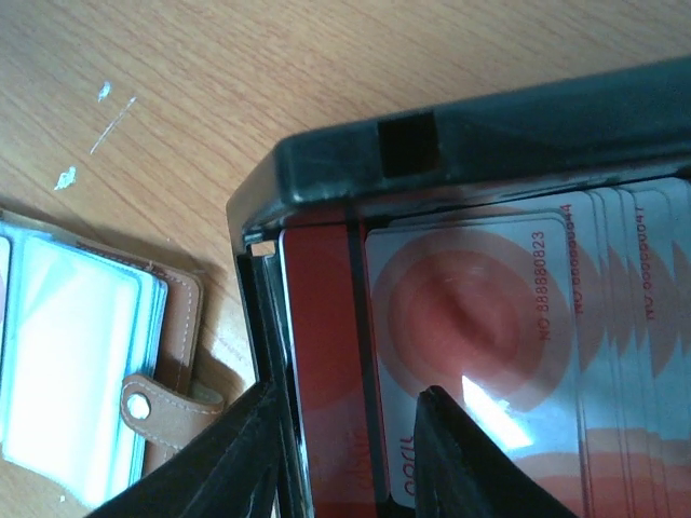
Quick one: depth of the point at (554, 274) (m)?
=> about 0.104 metres
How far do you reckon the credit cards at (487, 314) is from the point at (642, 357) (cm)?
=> about 3.7 centimetres
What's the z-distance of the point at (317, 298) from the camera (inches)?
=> about 4.3 inches
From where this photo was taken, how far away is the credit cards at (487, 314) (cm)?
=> about 11.1 centimetres
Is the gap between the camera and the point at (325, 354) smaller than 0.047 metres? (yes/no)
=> no
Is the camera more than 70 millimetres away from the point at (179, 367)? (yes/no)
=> yes
